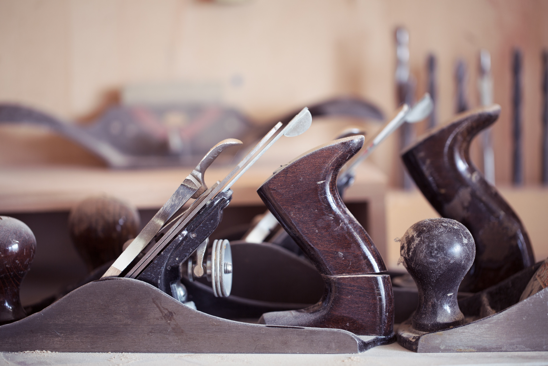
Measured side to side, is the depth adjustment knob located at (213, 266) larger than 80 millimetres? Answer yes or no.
No.

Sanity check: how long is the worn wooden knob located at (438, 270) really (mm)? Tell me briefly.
The actual length of the worn wooden knob located at (438, 270) is close to 63 millimetres.

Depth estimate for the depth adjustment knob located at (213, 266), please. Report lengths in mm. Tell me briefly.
The depth of the depth adjustment knob located at (213, 266) is 437 millimetres.

